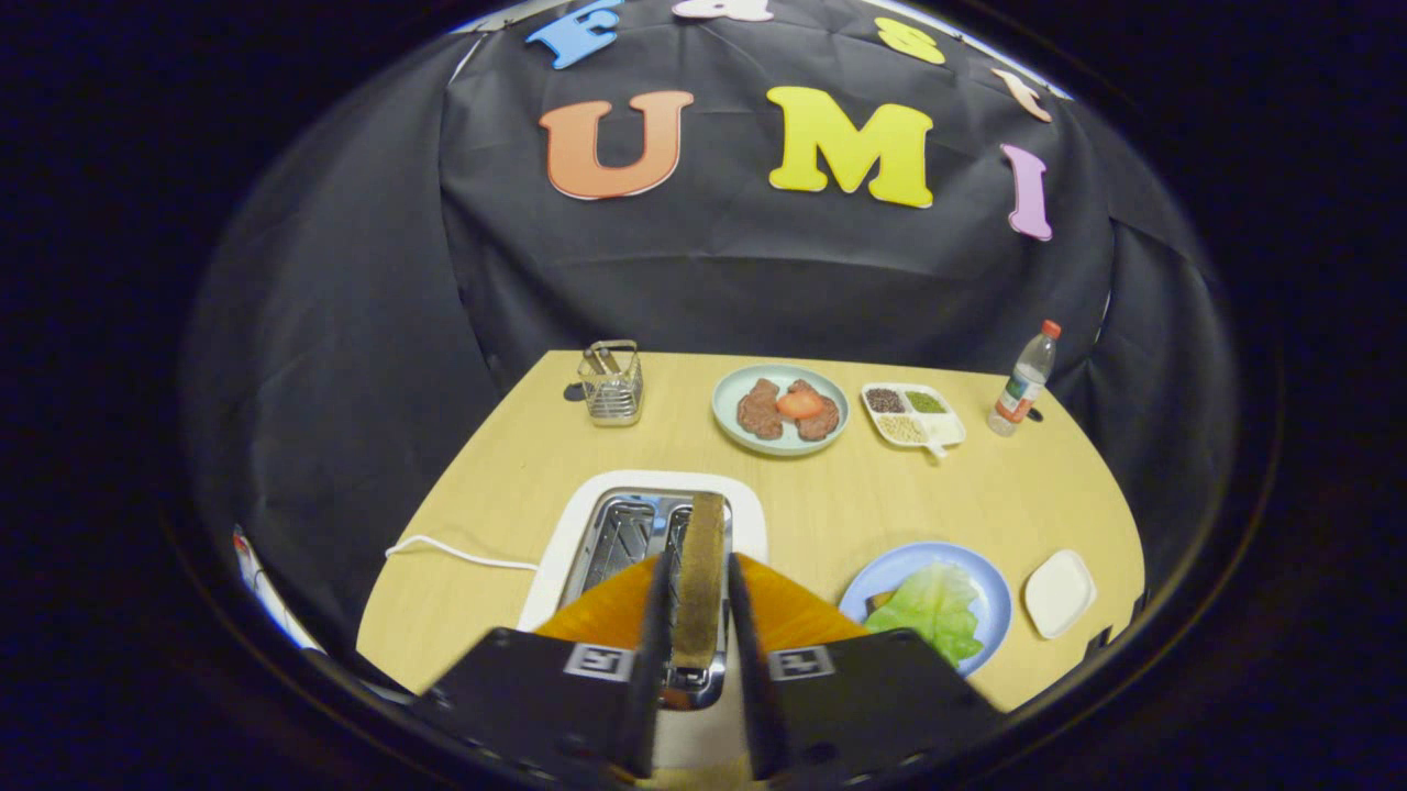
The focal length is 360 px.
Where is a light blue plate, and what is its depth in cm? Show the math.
Pixel: (734, 386)
Opposite edges: (712, 409), (850, 409)
Apparent span = 850 - 712 = 138 px
Physical span ~ 21.2 cm
Distance = focal length * physical span / apparent span = 360 * 21.2 / 138 = 55.3 cm
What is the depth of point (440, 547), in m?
0.290
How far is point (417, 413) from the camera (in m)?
0.567
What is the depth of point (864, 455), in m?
0.459
